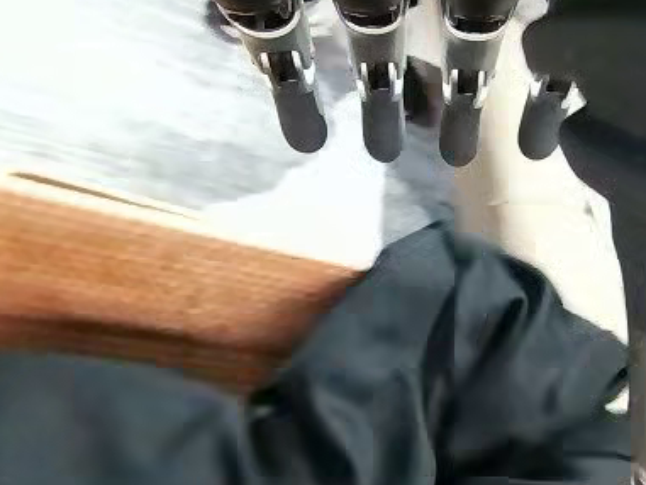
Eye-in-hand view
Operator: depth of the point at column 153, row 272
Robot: It's about 0.290 metres away.
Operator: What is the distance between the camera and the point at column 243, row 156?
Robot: About 0.701 metres.
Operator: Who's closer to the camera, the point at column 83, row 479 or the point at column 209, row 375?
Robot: The point at column 83, row 479 is closest.
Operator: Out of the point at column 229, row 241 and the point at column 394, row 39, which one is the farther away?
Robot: The point at column 229, row 241 sits farther back.
